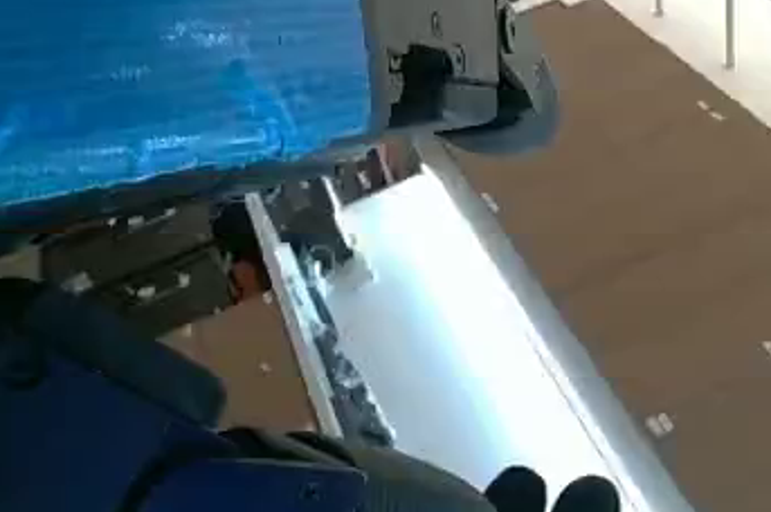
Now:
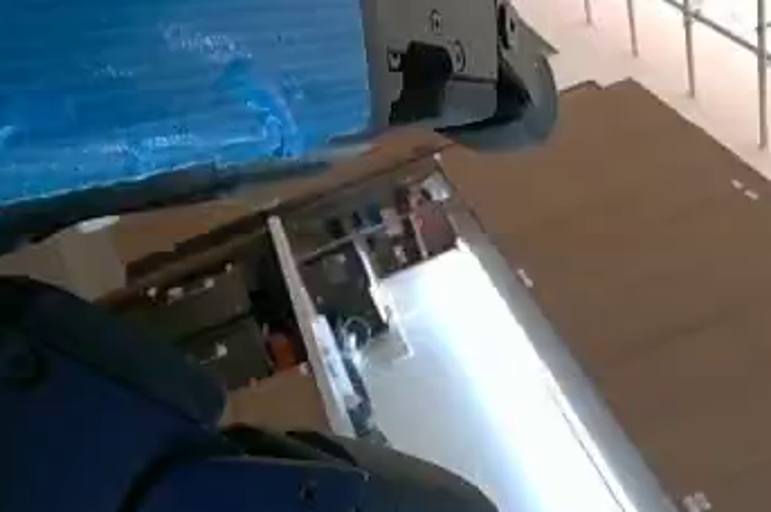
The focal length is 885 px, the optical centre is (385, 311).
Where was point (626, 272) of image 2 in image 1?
[591, 196]
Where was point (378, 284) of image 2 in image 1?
[343, 210]
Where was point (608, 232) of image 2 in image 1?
[573, 155]
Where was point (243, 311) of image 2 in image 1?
[206, 239]
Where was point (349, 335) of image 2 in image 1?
[314, 263]
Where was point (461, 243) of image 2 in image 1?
[426, 168]
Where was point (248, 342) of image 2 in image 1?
[211, 271]
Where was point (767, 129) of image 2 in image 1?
[733, 48]
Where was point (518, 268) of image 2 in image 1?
[483, 192]
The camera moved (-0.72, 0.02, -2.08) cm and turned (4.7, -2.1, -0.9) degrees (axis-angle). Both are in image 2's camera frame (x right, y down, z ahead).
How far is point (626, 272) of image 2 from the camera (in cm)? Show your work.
Match in image 1: (591, 196)
Lens distortion: small
Without the rotation = (591, 196) rotated by (-4.7, 2.1, 0.9) degrees = (625, 272)
Parallax in x = 625 - 626 = -1 px, too small to triangulate
Estimated depth ≈ 266.3 cm
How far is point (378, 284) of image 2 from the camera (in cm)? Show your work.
Match in image 1: (343, 210)
Lens distortion: small
Without the rotation = (343, 210) rotated by (-4.7, 2.1, 0.9) degrees = (377, 283)
Parallax in x = 377 - 378 = -1 px, too small to triangulate
Estimated depth ≈ 337.2 cm
